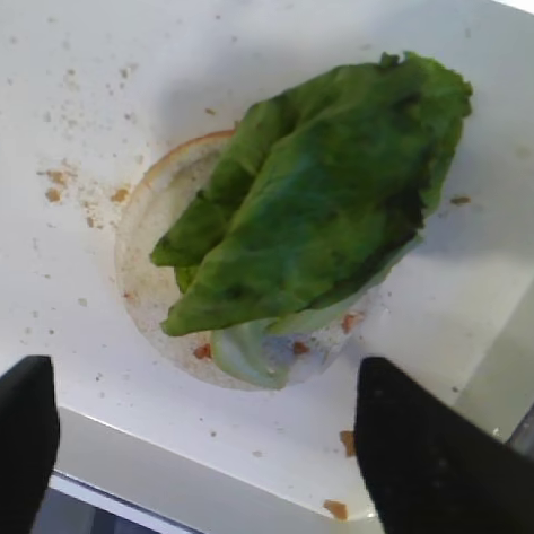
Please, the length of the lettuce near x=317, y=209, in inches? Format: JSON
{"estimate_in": 4.1}

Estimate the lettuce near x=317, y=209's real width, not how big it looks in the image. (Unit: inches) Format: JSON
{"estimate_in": 2.2}

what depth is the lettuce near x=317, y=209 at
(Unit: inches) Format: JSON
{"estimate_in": 5.8}

